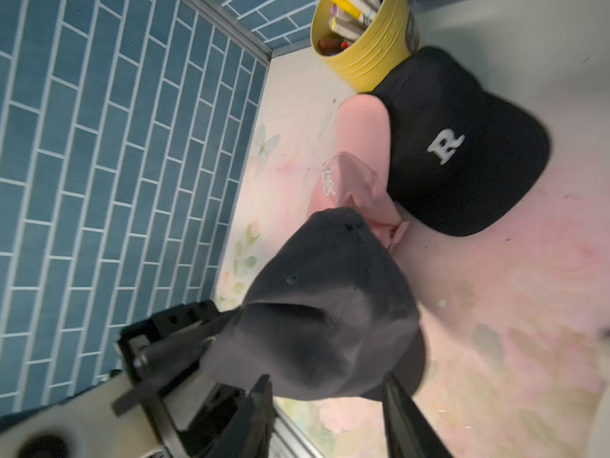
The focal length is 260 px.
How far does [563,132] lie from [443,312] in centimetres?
23.6

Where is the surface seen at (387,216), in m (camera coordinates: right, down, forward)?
(0.110, -0.015, 0.335)

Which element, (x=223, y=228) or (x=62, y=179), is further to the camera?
(x=223, y=228)

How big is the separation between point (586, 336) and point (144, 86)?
838mm

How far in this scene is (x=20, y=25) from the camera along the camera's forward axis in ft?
1.578

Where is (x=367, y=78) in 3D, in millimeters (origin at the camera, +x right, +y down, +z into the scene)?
(84, -185, 341)

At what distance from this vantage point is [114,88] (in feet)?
1.884

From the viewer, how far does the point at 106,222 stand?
2.000 ft

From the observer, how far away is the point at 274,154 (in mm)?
649

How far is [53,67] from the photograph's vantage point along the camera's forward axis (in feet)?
1.684

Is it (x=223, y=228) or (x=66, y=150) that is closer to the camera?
(x=66, y=150)

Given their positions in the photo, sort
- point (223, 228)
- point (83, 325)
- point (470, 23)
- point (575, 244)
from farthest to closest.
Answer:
point (223, 228) > point (83, 325) > point (470, 23) > point (575, 244)

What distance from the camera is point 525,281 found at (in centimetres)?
27.7

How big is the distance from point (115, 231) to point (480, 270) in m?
0.731

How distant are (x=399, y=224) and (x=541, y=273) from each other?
165mm

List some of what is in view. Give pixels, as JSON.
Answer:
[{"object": "cap", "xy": [326, 317]}]

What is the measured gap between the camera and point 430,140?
292 mm

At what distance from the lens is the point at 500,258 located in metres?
0.296
